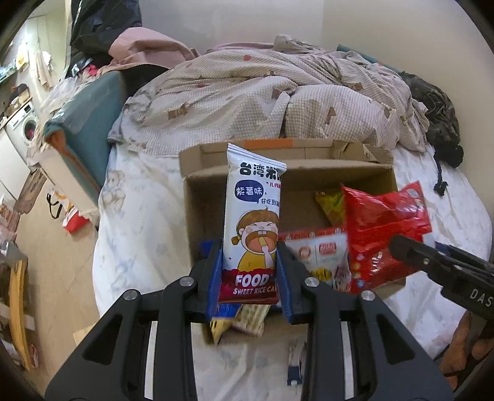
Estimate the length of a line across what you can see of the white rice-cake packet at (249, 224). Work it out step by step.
Actual span ≈ 3.2 cm
Endpoints: (224, 223), (278, 226)
Span in the image = √((278 − 224)² + (226 − 223)²) = 54 px
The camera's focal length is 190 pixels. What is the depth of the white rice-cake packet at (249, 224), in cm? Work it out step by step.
Depth = focal length × actual span / span in the image = 190 × 3.2 / 54 = 11.3 cm
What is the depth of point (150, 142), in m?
0.45
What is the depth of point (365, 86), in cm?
44.9
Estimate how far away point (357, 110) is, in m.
0.36
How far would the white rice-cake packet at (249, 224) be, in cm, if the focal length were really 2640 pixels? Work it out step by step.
Depth = focal length × actual span / span in the image = 2640 × 3.2 / 54 = 156.4 cm
